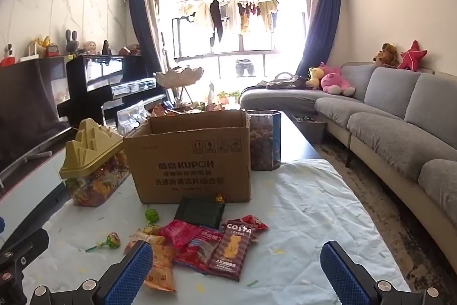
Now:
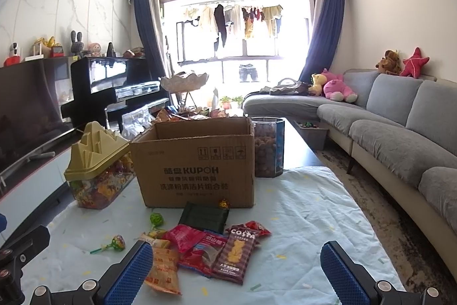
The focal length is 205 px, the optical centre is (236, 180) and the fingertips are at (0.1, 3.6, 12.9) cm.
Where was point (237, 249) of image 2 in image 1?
[233, 245]
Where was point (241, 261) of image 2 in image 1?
[237, 257]
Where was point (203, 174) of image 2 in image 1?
[198, 169]
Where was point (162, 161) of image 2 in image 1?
[156, 156]
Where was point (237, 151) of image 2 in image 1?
[232, 143]
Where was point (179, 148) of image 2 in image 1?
[173, 142]
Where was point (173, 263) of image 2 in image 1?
[167, 259]
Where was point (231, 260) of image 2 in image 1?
[228, 255]
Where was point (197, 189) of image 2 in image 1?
[192, 184]
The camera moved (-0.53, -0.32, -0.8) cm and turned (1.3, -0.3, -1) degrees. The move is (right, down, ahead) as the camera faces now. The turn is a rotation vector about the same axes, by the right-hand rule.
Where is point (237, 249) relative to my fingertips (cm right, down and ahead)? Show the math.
Same point in image 1: (233, 245)
Lens distortion: small
With the camera's turn undone = (233, 245) rotated by (-1.3, 0.3, 1) degrees = (233, 250)
Parallax in x = 233 - 237 = -4 px, too small to triangulate
Depth ≈ 27.8 cm
Right of the camera ≈ 0.1 cm
Down from the camera ≈ 9.7 cm
Offset = (right, down, depth) - fingertips = (0.1, 9.7, 27.8) - (0.1, 3.6, 12.9) = (0.0, 6.1, 14.9) cm
Between the fingers? no
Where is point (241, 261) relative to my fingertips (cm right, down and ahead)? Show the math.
Same point in image 1: (237, 257)
Lens distortion: small
With the camera's turn undone = (237, 257) rotated by (-1.3, 0.3, 1) degrees = (237, 262)
Parallax in x = 237 - 241 = -4 px, too small to triangulate
Depth ≈ 26.3 cm
Right of the camera ≈ 0.6 cm
Down from the camera ≈ 11.0 cm
Offset = (right, down, depth) - fingertips = (0.6, 11.0, 26.3) - (0.1, 3.6, 12.9) = (0.5, 7.4, 13.4) cm
Between the fingers? no
